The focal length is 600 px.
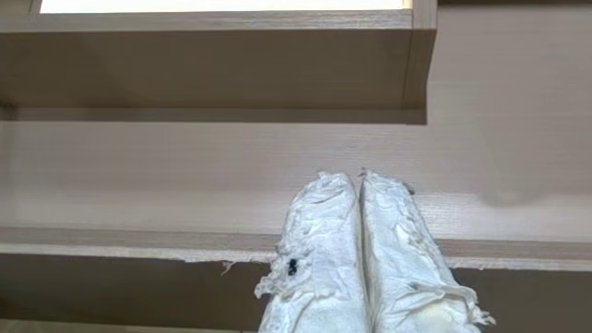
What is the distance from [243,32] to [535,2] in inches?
11.97

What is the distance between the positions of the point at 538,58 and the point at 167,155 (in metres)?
0.358

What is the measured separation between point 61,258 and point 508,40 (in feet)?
1.475

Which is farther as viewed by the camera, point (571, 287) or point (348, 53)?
point (348, 53)

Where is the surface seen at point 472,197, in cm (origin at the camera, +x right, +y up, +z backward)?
(15.5, -2.9, -51.4)

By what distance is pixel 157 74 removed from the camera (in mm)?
526

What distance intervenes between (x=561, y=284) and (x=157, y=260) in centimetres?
21.3

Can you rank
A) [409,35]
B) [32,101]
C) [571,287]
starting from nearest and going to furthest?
[571,287]
[409,35]
[32,101]

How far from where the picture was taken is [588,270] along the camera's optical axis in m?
0.287

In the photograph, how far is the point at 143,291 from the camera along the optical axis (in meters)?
0.370

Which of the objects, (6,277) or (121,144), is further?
(121,144)

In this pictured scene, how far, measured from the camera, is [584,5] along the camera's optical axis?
0.582 m

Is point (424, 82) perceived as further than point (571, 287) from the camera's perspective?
Yes

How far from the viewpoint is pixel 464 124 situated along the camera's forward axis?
54.4 cm

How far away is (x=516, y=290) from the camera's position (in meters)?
0.319

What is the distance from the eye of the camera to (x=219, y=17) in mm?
467

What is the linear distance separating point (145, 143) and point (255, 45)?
156mm

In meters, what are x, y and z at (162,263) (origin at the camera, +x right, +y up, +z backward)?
(-0.071, -0.053, -0.317)

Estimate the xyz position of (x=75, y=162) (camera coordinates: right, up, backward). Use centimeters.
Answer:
(-20.6, 0.2, -56.3)

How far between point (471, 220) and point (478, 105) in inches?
4.39

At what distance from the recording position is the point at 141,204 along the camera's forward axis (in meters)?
0.540

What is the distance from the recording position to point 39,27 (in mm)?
482

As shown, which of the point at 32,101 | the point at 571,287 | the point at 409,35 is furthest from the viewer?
the point at 32,101
